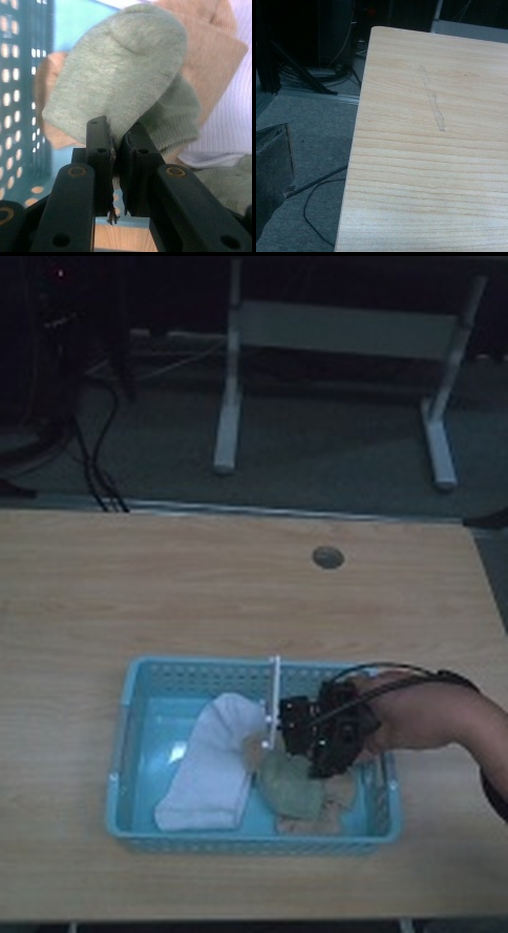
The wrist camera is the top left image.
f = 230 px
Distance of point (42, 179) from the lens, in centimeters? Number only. 18.4
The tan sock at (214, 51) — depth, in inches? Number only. 5.6
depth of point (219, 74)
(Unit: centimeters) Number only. 14.7
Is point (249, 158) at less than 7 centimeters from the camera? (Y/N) N
